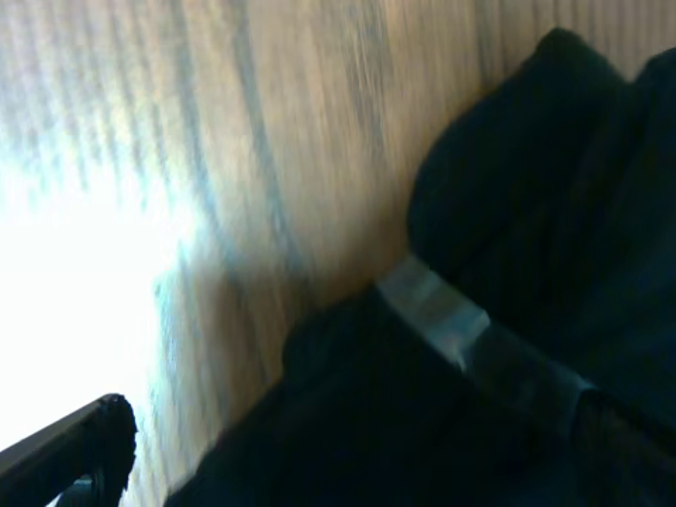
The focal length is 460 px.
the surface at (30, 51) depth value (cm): 11.3
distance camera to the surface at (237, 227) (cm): 12.8
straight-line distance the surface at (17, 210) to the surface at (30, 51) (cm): 4.0
